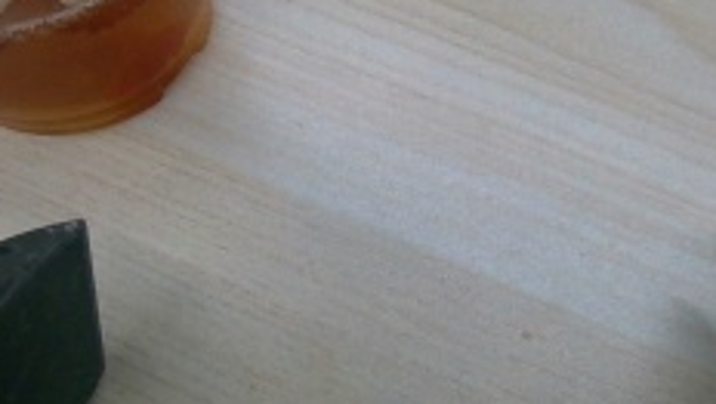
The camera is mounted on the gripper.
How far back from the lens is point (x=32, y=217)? The depth of point (x=32, y=217) is 0.108 meters.
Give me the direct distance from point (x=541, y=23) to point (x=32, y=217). Point (x=541, y=23) and point (x=32, y=217) are 0.095 meters apart.
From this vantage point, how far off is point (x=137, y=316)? From the viewpoint of this photo, point (x=137, y=316) is 0.100 meters away.
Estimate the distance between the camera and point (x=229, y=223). As far as I can tell, point (x=229, y=223) is 0.107 meters from the camera.
